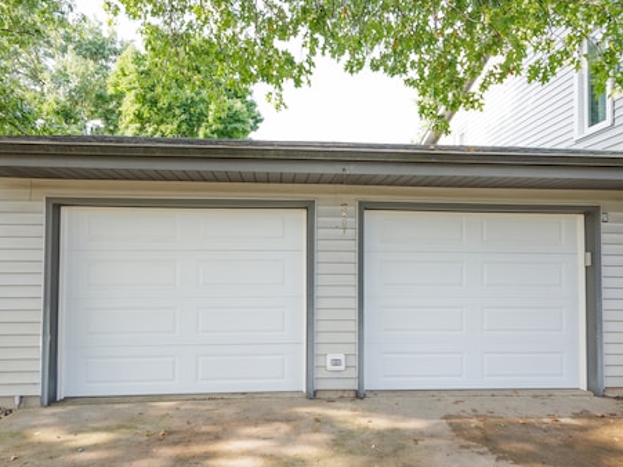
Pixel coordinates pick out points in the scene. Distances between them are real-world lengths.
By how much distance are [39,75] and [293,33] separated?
471cm

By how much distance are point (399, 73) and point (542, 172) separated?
11.0ft

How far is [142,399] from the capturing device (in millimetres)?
4341

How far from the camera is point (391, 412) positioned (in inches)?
158

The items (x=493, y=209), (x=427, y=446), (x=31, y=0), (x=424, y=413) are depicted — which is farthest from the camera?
(x=31, y=0)

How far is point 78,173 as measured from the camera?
4.12 m

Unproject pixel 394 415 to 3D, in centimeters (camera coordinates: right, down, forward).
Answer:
(80, 175, 395)

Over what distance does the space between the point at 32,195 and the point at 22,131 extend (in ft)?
9.80

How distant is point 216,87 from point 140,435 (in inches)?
187

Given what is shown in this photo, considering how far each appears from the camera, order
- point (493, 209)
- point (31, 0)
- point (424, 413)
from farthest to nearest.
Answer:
point (31, 0) > point (493, 209) > point (424, 413)

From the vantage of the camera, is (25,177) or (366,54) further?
(366,54)

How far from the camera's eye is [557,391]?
15.5 ft

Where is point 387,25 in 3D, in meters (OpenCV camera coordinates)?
(1.02, -2.80, 5.81)

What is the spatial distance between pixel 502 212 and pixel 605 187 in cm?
111

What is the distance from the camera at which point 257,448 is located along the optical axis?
322 centimetres

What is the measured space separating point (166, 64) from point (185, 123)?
1067 cm

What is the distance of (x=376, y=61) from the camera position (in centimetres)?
665

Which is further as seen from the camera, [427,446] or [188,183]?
[188,183]

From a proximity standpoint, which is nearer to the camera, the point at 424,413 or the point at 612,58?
the point at 424,413

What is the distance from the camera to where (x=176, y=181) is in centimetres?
444

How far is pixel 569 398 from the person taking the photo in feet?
14.8

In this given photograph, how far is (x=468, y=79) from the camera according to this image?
276 inches

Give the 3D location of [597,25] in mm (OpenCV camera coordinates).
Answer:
(3390, -2454, 5126)
